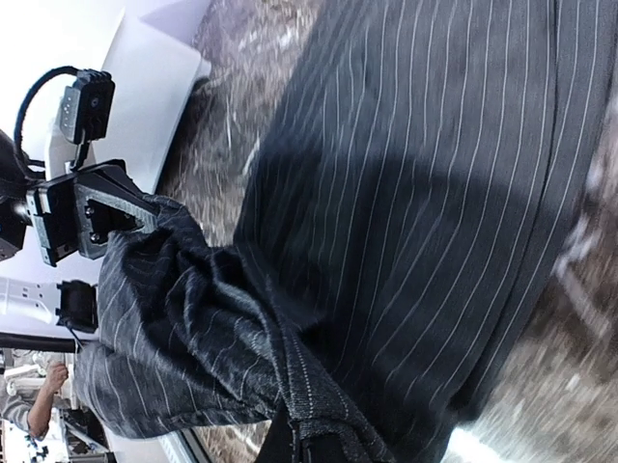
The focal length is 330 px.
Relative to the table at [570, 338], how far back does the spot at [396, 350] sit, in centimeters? 5.8
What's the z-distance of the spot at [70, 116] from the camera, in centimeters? 19.1
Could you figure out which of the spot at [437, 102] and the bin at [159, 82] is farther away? bin at [159, 82]
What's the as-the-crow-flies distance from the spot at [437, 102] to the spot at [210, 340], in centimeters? 18.3
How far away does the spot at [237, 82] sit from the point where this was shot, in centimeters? 39.1
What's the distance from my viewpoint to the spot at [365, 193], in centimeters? 21.1
